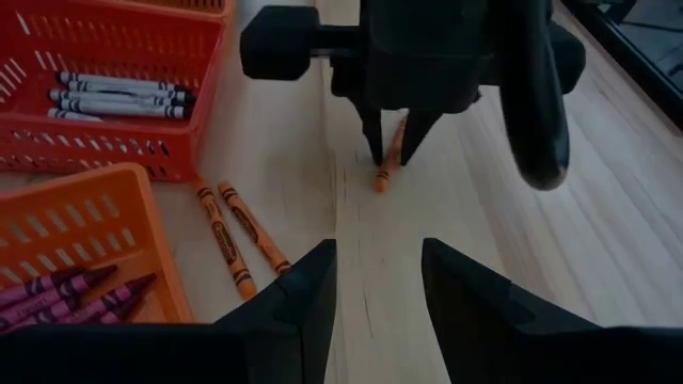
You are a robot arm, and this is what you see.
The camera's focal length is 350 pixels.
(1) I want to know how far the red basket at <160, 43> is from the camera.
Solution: around 24.7 centimetres
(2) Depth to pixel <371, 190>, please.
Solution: around 24.7 centimetres
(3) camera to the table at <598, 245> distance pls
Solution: around 25.3 centimetres
